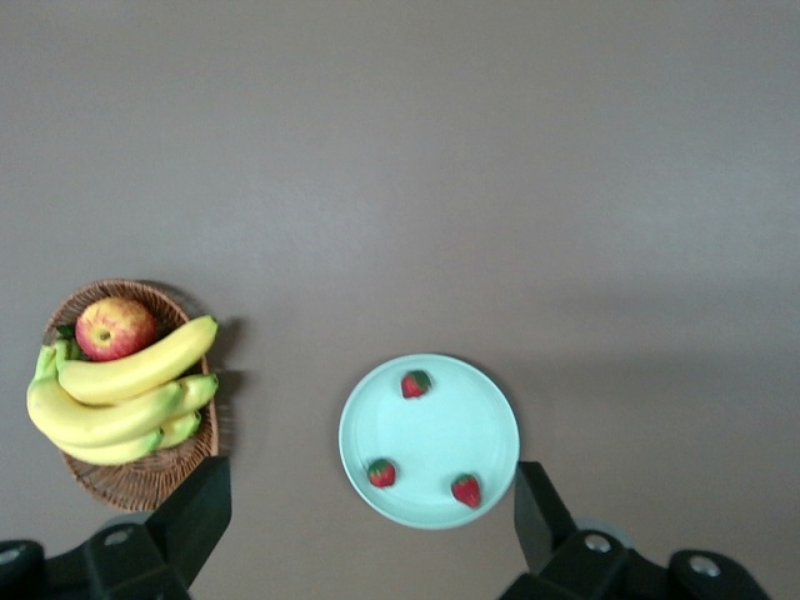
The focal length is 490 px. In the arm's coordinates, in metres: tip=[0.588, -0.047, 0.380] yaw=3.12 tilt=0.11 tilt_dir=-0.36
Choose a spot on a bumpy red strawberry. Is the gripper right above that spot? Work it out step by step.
Bumpy red strawberry: at (381, 474)
Going straight down, the gripper lands at: (430, 342)
Error right in the image ≈ -0.057 m
Error up in the image ≈ -0.147 m
Image right, in the arm's axes = (cos(yaw), sin(yaw)) = (cos(3.12), sin(3.12)) = (-1.000, 0.022)
Image up, in the arm's axes = (-sin(yaw), cos(yaw)) = (-0.022, -1.000)
Move = error right × image right + error up × image up = -0.057 × (-1.000, 0.022) + (-0.147) × (-0.022, -1.000) = (0.060, 0.146) m
Target = tip + move = (0.588, -0.047) + (0.060, 0.146) = (0.648, 0.099) m
Distance to move = √(0.060² + 0.146²) = 0.158 m
Lined up (within 0.02 m)? 0.158 ≥ 0.02, so no
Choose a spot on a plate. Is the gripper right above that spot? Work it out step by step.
Plate: at (451, 431)
Going straight down, the gripper lands at: (430, 342)
Error right in the image ≈ 0.022 m
Error up in the image ≈ -0.103 m
Image right, in the arm's axes = (cos(yaw), sin(yaw)) = (cos(3.12), sin(3.12)) = (-1.000, 0.022)
Image up, in the arm's axes = (-sin(yaw), cos(yaw)) = (-0.022, -1.000)
Move = error right × image right + error up × image up = 0.022 × (-1.000, 0.022) + (-0.103) × (-0.022, -1.000) = (-0.020, 0.103) m
Target = tip + move = (0.588, -0.047) + (-0.020, 0.103) = (0.568, 0.056) m
Distance to move = √((-0.020)² + 0.103²) = 0.105 m
Lined up (within 0.02 m)? 0.105 ≥ 0.02, so no
